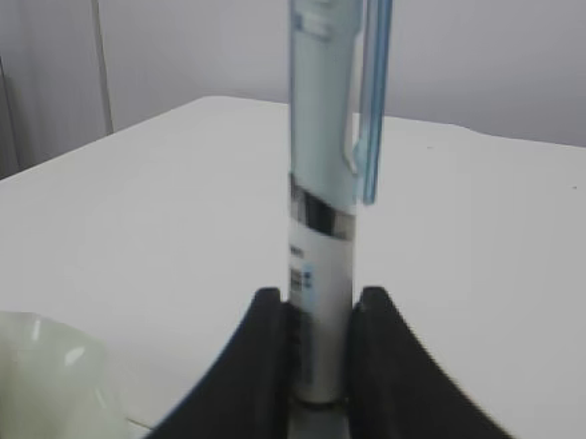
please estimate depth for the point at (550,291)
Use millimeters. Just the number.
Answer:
492
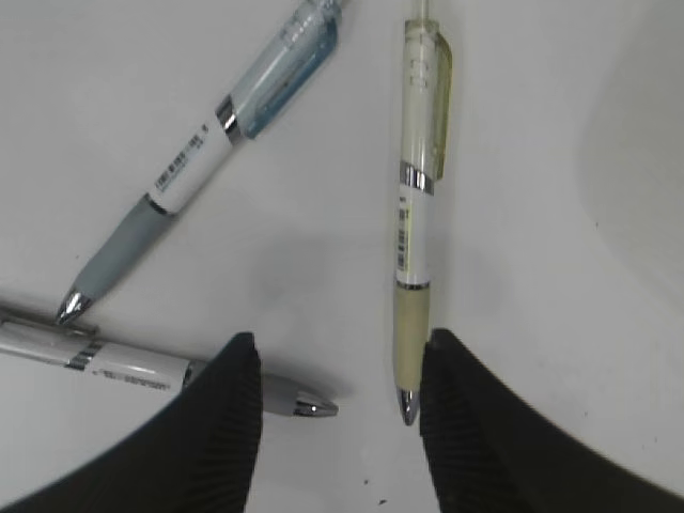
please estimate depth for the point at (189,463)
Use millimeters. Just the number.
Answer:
70
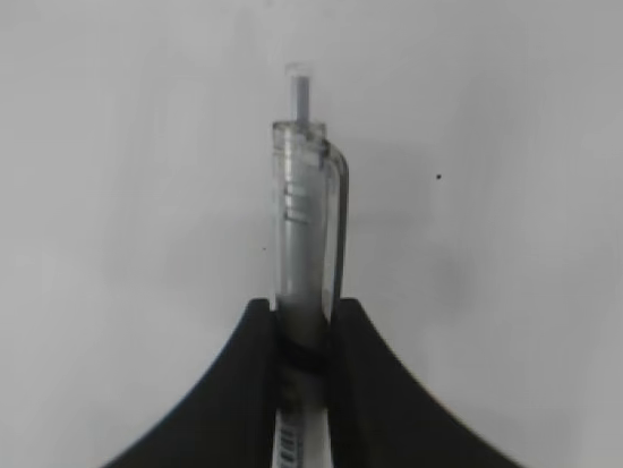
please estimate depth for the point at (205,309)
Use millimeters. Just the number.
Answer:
173
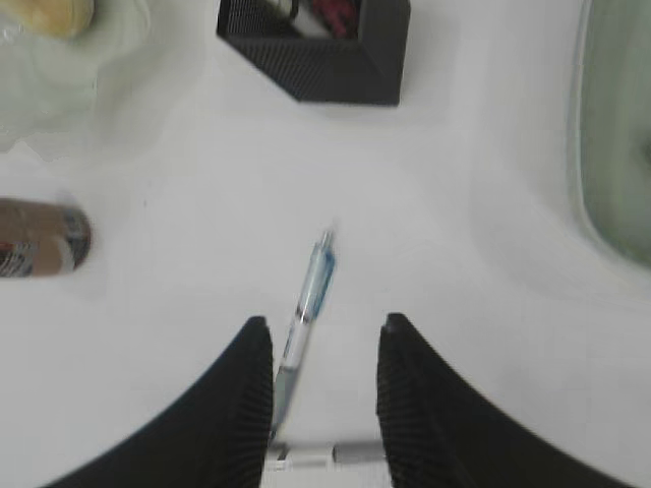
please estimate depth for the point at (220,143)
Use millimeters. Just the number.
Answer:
358
